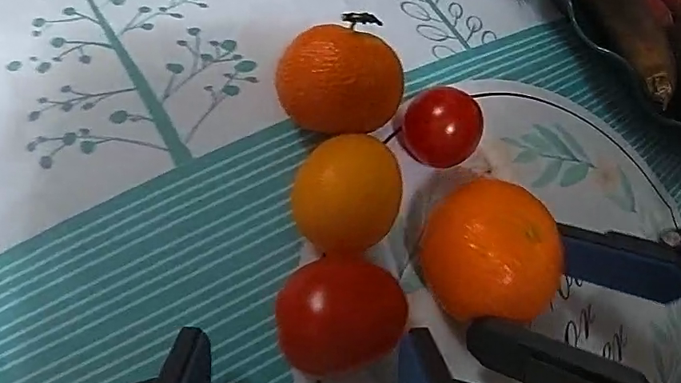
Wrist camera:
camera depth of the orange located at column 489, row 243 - 5 in
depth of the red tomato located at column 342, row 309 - 5 in
